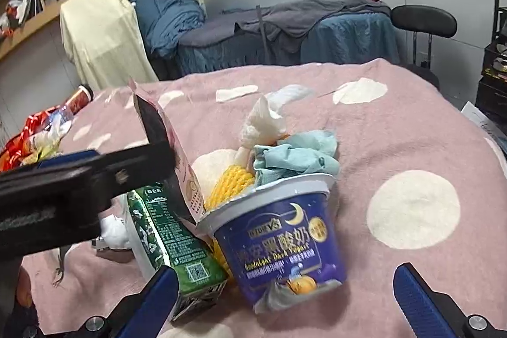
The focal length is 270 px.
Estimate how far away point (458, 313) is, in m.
0.070
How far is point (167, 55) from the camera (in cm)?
152.7
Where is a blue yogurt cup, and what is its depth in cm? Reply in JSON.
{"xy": [285, 243], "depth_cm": 13.1}
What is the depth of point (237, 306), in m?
0.172
